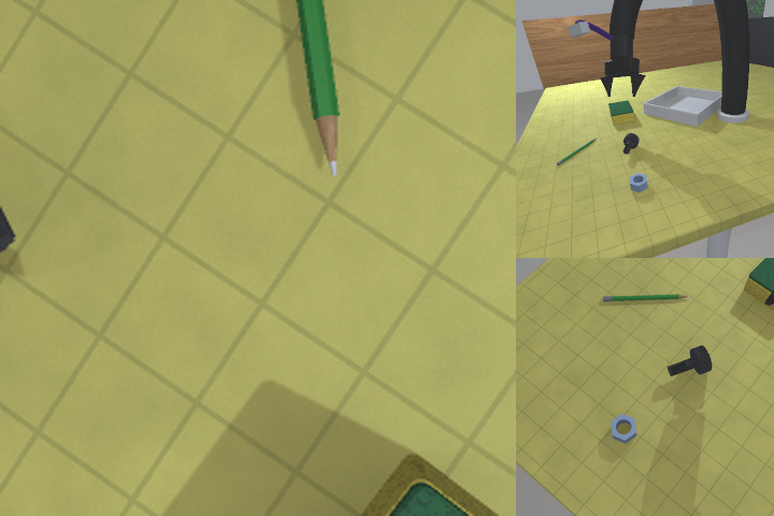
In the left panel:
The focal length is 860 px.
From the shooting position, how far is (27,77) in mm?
275

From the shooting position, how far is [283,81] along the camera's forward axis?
0.872 ft

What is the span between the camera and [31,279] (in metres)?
0.276

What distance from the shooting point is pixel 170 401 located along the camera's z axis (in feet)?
0.890

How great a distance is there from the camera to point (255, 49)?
267 mm
